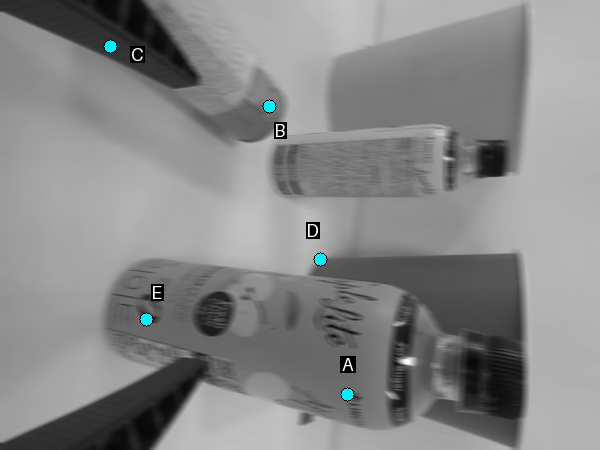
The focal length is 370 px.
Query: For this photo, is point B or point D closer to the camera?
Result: Point B.
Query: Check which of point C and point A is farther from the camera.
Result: Point A.
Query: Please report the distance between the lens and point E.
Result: 190 millimetres.
